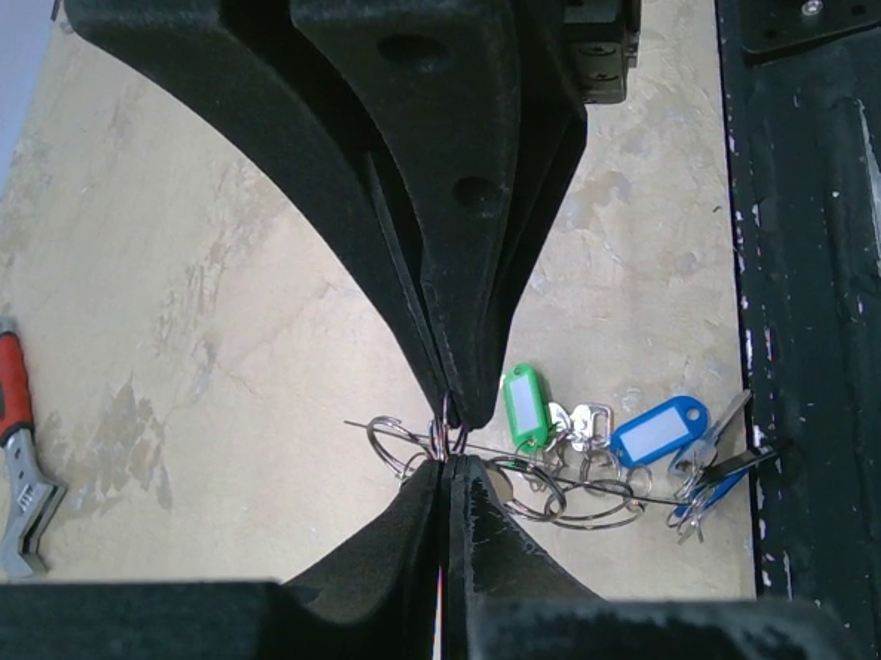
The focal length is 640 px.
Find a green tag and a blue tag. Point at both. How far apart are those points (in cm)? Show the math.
Green tag: at (522, 393), depth ≈ 32.8 cm
Blue tag: at (663, 430), depth ≈ 30.3 cm
Difference across the image ≈ 6.8 cm
Depth difference = 32.8 - 30.3 = 2.5 cm
Total distance = sqrt(difference across the image^2 + depth difference^2) = sqrt(6.8^2 + 2.5^2) = 7.2 cm
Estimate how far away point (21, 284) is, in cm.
58.9
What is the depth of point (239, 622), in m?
0.032
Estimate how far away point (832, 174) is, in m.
0.304
